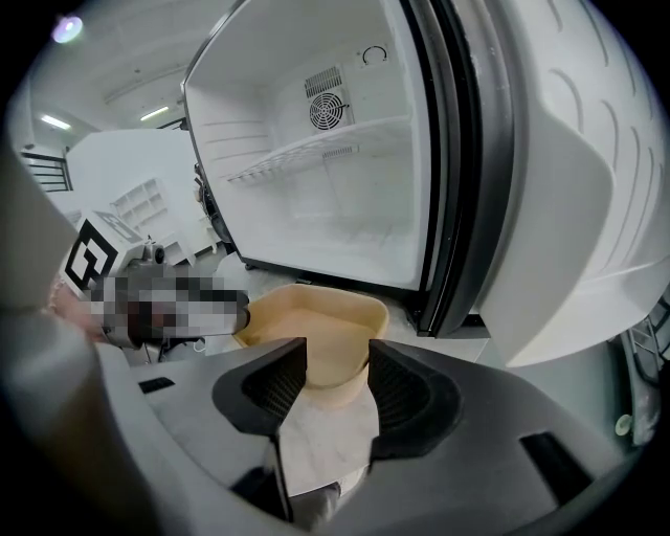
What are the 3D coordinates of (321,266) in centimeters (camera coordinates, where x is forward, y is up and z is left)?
(23.4, -0.1, 2.0)

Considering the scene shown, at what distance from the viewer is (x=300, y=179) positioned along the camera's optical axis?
390mm

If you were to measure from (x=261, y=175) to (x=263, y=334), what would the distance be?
36.1 cm

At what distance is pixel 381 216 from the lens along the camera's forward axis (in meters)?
0.343

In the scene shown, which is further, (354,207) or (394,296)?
(354,207)

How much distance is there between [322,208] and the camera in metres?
0.411

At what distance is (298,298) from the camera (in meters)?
0.218

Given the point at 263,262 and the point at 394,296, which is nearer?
the point at 394,296

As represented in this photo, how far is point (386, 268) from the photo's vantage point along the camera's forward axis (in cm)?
19.9

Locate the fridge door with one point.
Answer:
(565, 208)

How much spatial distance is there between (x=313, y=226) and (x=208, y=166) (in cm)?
26.8

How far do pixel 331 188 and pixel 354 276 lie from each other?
0.864 ft

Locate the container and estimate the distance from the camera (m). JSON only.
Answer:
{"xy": [313, 325], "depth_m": 0.197}

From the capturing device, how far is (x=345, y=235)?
0.998ft

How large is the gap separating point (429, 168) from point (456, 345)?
18.4cm

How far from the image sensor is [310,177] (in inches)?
14.77

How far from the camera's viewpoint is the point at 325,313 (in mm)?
200

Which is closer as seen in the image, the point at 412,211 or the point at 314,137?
the point at 314,137

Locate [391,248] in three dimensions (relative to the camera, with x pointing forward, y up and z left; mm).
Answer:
(235, 26, -85)
